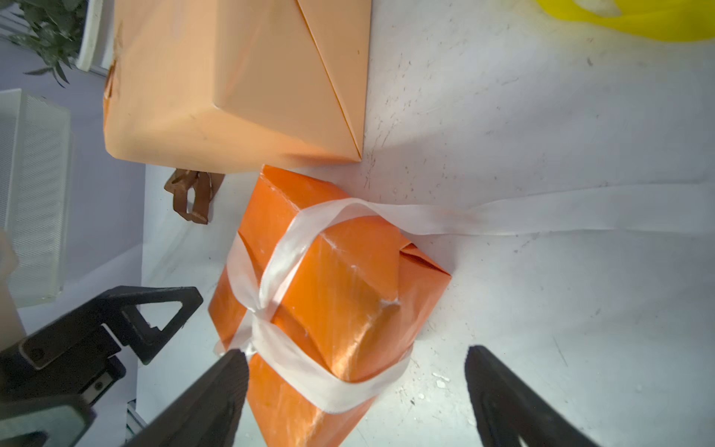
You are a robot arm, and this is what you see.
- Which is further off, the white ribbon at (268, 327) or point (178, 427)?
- The white ribbon at (268, 327)
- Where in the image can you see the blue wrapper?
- Not visible
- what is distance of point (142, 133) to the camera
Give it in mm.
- Roughly 184 mm
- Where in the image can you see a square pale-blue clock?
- Square pale-blue clock not visible
